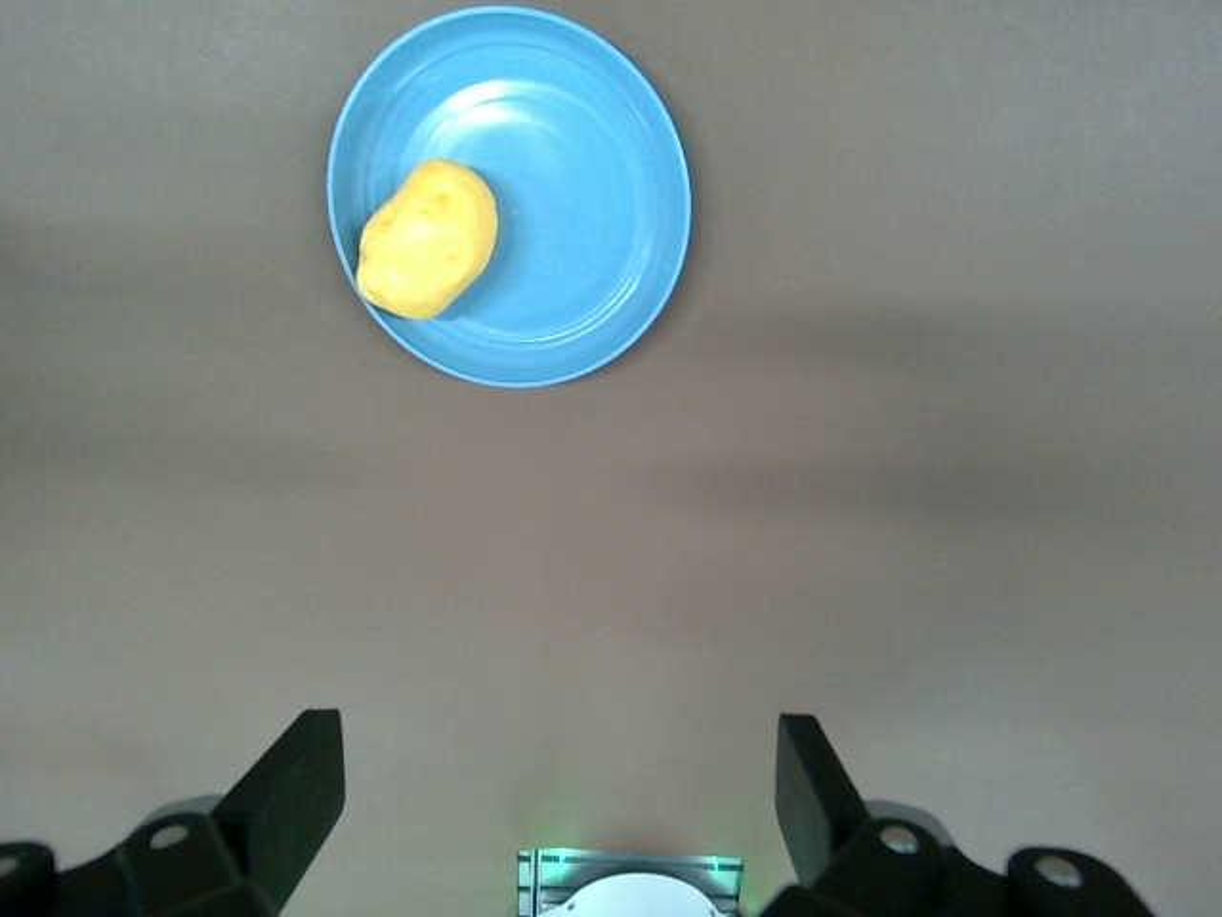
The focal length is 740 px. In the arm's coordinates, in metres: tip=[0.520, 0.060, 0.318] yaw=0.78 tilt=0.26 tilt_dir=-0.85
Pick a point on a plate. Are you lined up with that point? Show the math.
Plate: at (592, 191)
Going straight down, the gripper lands at: (599, 368)
Gap right in the image ≈ -0.003 m
Gap up in the image ≈ 0.104 m
Image right, in the arm's axes = (cos(yaw), sin(yaw)) = (cos(0.78), sin(0.78)) = (0.711, 0.703)
Image up, in the arm's axes = (-sin(yaw), cos(yaw)) = (-0.703, 0.711)
Move = gap right × image right + gap up × image up = -0.003 × (0.711, 0.703) + 0.104 × (-0.703, 0.711) = (-0.075, 0.072) m
Target = tip + move = (0.520, 0.060) + (-0.075, 0.072) = (0.445, 0.132) m
Distance to move = √((-0.075)² + 0.072²) = 0.104 m
Lined up (within 0.02 m)? 0.104 ≥ 0.02, so no
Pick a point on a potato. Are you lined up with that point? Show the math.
Potato: at (426, 237)
Going straight down, the gripper lands at: (599, 368)
Gap right in the image ≈ -0.089 m
Gap up in the image ≈ 0.084 m
Image right, in the arm's axes = (cos(yaw), sin(yaw)) = (cos(0.78), sin(0.78)) = (0.711, 0.703)
Image up, in the arm's axes = (-sin(yaw), cos(yaw)) = (-0.703, 0.711)
Move = gap right × image right + gap up × image up = -0.089 × (0.711, 0.703) + 0.084 × (-0.703, 0.711) = (-0.122, -0.003) m
Target = tip + move = (0.520, 0.060) + (-0.122, -0.003) = (0.398, 0.057) m
Distance to move = √((-0.122)² + (-0.003)²) = 0.122 m
Lined up (within 0.02 m)? 0.122 ≥ 0.02, so no
